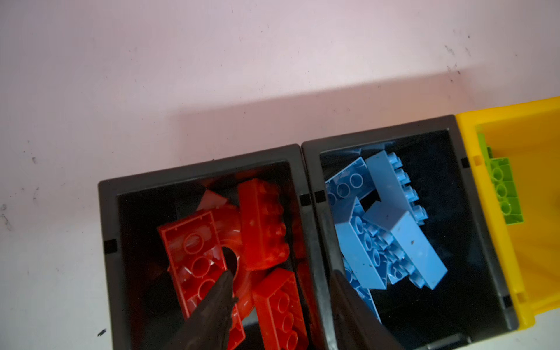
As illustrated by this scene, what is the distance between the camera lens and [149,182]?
0.376 feet

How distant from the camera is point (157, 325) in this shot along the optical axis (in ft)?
0.420

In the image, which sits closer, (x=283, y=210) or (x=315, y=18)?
(x=283, y=210)

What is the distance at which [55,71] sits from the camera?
0.625 feet

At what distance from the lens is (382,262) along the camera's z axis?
160 mm

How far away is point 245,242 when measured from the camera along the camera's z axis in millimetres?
148

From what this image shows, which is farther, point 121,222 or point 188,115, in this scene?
point 188,115

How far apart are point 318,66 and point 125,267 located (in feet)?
0.780

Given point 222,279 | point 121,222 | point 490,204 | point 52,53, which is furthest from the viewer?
point 52,53

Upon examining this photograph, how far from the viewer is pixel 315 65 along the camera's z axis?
225mm

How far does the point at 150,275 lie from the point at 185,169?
7.3 centimetres

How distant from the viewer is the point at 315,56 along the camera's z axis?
0.226 meters

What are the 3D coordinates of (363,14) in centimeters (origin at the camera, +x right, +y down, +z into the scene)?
(10.4, -18.4, 24.3)

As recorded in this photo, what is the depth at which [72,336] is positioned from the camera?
0.533ft

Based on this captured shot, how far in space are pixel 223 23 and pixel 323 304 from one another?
266 mm

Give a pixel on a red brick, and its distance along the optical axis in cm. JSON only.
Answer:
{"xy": [280, 306], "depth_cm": 15.1}

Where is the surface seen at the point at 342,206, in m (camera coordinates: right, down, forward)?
(0.052, 0.027, 0.165)

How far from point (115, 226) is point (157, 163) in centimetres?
9.2
